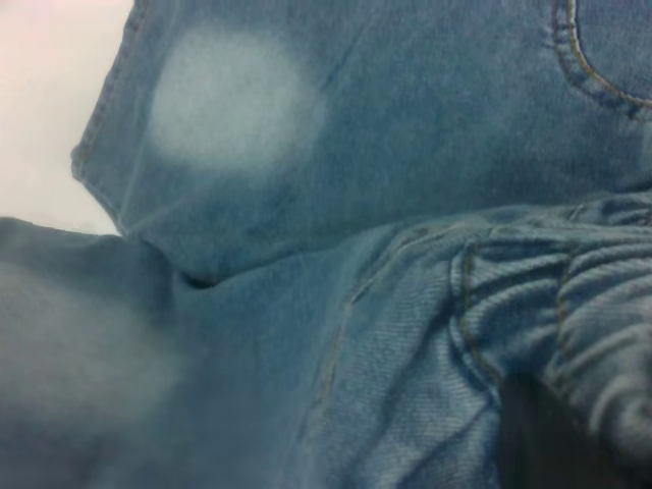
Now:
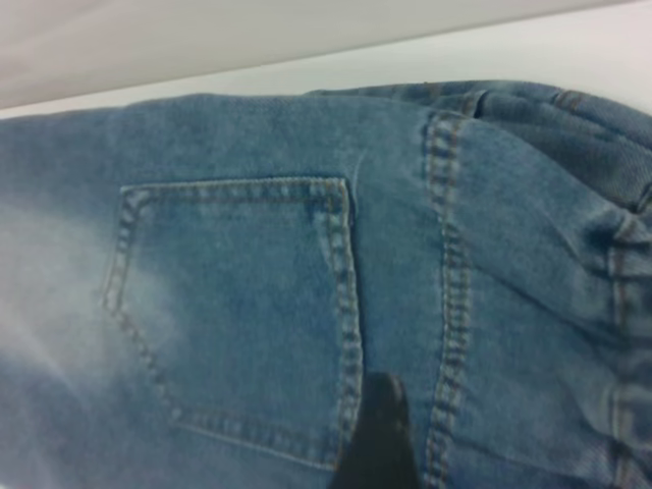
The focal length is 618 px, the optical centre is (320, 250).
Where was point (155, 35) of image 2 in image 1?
out of view
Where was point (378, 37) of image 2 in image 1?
out of view
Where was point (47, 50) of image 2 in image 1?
out of view
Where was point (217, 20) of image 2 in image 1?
out of view
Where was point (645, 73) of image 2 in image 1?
out of view
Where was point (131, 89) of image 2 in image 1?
out of view
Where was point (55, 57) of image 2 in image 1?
out of view
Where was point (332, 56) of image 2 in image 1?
out of view
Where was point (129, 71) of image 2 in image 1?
out of view
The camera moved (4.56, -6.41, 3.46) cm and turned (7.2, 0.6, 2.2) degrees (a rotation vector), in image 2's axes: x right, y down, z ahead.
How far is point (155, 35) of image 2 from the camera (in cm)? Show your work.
Same point in image 1: out of view, so can't triangulate
Depth ≈ 48.9 cm
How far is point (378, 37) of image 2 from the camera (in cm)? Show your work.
Same point in image 1: out of view, so can't triangulate
Depth ≈ 37.0 cm
